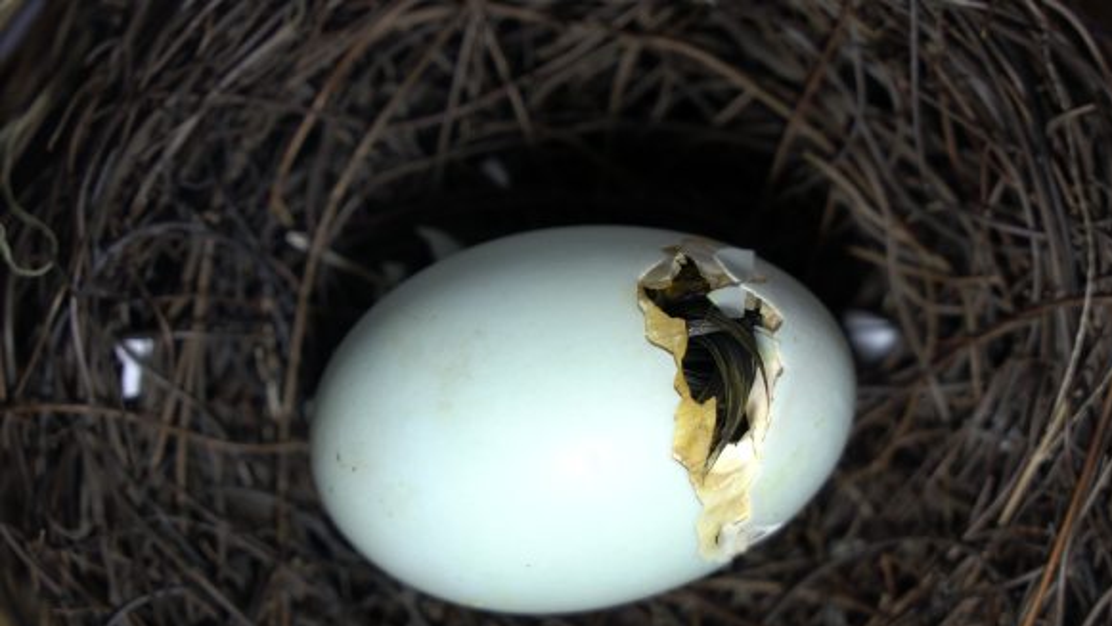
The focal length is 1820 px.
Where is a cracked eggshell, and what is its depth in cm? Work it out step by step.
Pixel: (550, 425)
Opposite edges: (312, 448), (852, 395)
Span in pixels = sqrt((852 - 312)^2 + (448 - 395)^2) = 543 px
Real span: about 6.1 cm
Depth = focal length * real span / span in pixels = 1820 * 6.1 / 543 = 20.4 cm
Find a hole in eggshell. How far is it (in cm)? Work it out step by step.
Pixel: (714, 378)
Opposite edges: (699, 240), (733, 554)
Span in pixels = sqrt((733 - 699)^2 + (554 - 240)^2) = 316 px
Real span: about 3.6 cm
Depth = focal length * real span / span in pixels = 1820 * 3.6 / 316 = 20.7 cm
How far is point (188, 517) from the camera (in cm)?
22.9
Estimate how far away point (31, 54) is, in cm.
21.6
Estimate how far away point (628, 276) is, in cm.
20.6
